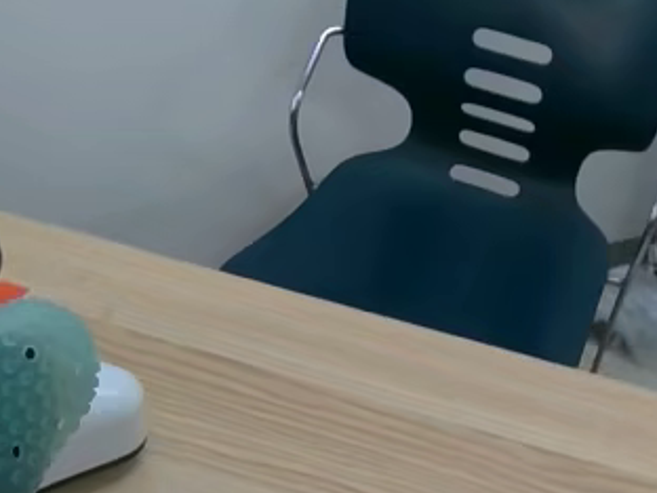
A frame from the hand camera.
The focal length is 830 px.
Let me know the depth of the dark blue chair at (487, 156). Reply in plain English.
1.25 m.
the depth at the spot at (17, 435)? Reply in plain English.
I'd estimate 0.10 m.
The spot at (116, 165) is it farther from camera than the spot at (653, 289)? Return a boolean.
false
Say the depth of the spot at (295, 218). Reply in plain English.
Around 1.16 m.
Estimate the real-world distance between the spot at (295, 218) and the dark blue chair at (487, 156). Reply in plain English.
About 0.31 m, straight-line.
Give me the range from the camera to the spot at (434, 131). Reply in plain English.
Roughly 1.26 m from the viewpoint.
how far between the spot at (135, 53) and the spot at (434, 131)
Reply in plain English.
Estimated: 0.43 m.
